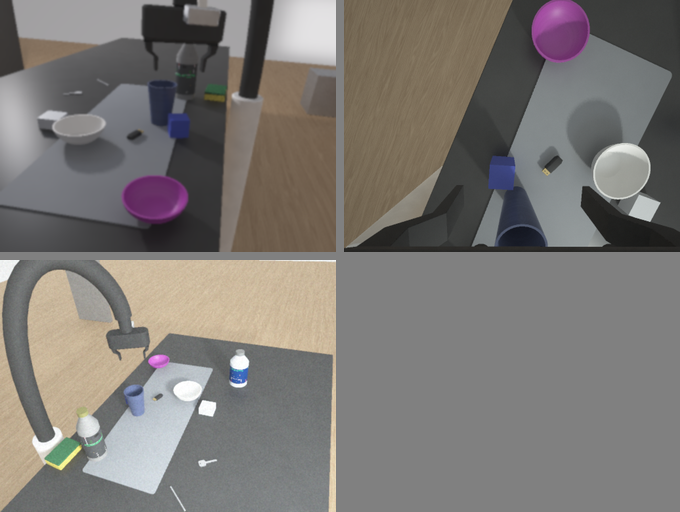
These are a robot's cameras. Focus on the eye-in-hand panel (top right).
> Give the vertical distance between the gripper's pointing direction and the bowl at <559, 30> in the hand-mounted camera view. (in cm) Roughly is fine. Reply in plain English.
I'd say 19 cm up.
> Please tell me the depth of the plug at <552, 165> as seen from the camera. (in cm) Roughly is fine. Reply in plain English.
The plug at <552, 165> sits about 24 cm away.
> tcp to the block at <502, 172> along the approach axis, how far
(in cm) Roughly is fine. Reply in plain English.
Approximately 11 cm.
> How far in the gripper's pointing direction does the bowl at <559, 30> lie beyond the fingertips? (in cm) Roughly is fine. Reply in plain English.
Approx. 15 cm.
